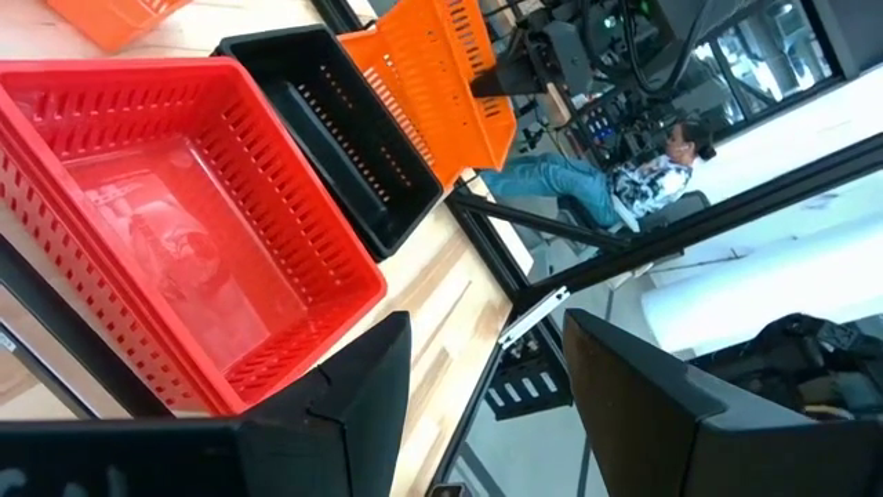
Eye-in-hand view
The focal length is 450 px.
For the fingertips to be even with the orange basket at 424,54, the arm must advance 364 mm.
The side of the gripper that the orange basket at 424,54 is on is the left.
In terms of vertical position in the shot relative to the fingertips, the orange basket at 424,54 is further up.
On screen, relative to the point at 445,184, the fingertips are lower.
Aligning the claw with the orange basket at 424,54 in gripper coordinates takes 32 mm to the left and 88 mm up.
